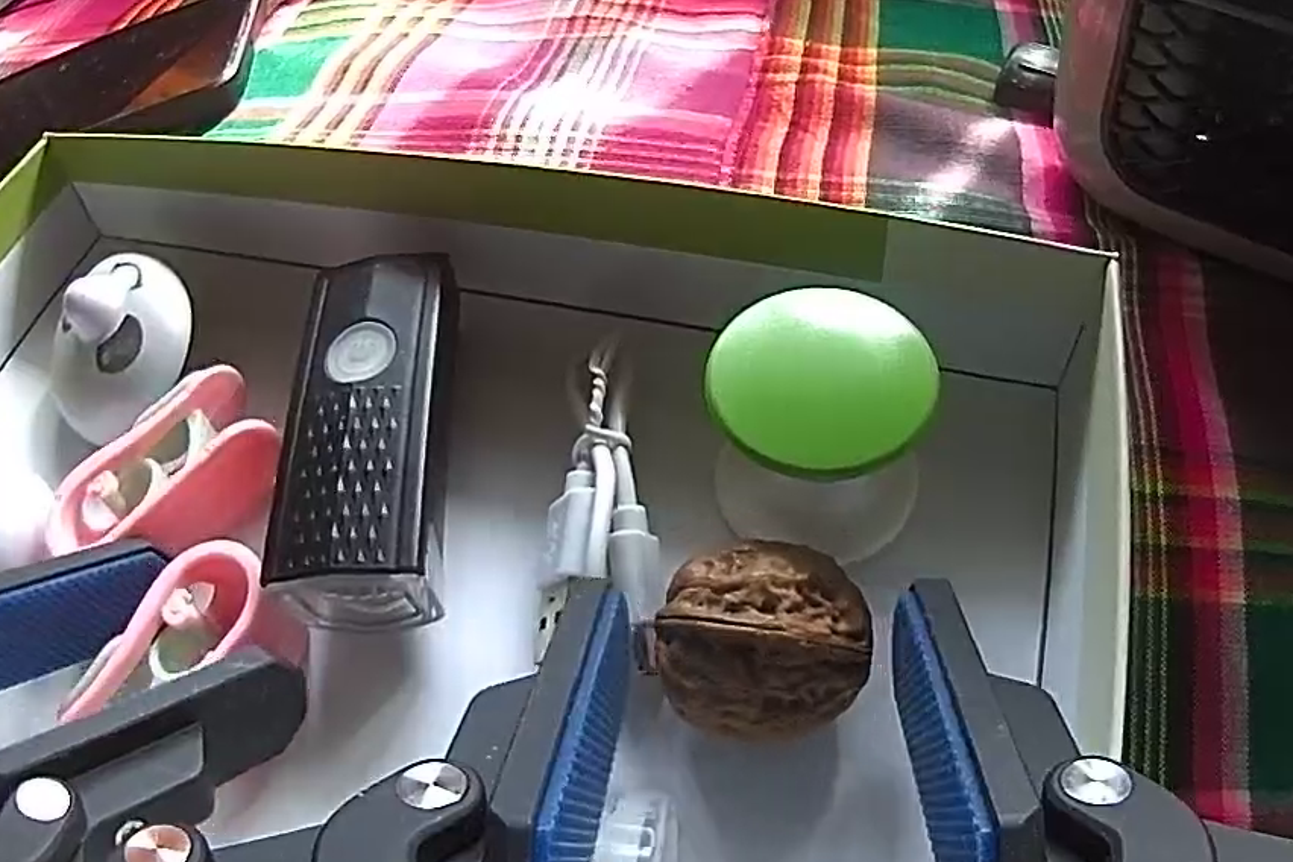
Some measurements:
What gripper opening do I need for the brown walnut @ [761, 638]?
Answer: 1.1 in
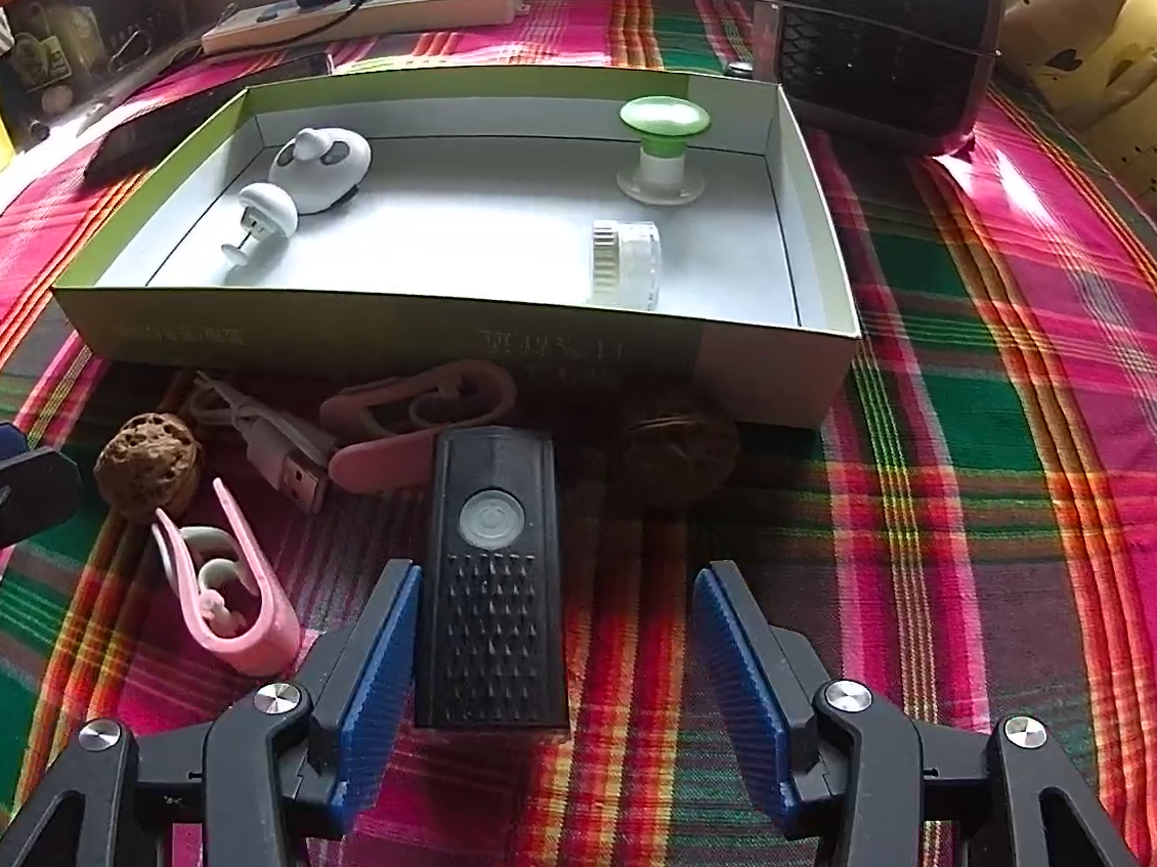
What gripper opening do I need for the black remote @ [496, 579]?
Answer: 1.0 in
